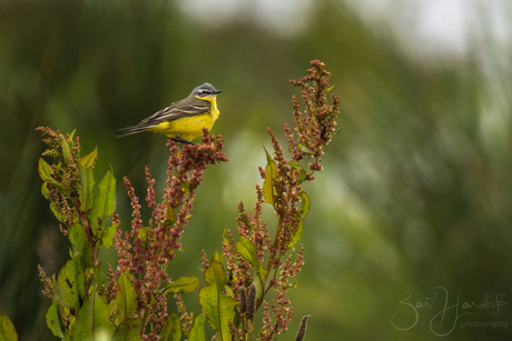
Q: Depth to the yellow wagtail bird, please.
A: Approximately 86.7 cm
